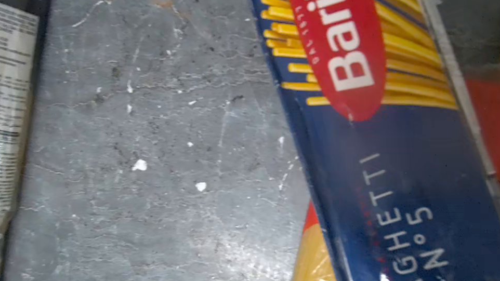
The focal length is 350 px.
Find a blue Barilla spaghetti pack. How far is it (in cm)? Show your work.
Location: (426, 259)
Edges: (296, 143), (465, 92)
Apparent size = sqrt((465 - 296)^2 + (143 - 92)^2) = 177 px
Actual size ≈ 6.7 cm
Depth = focal length * actual size / apparent size = 350 * 6.7 / 177 = 13.2 cm
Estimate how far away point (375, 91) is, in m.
0.131
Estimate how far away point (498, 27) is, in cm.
17.0
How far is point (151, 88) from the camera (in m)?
0.238
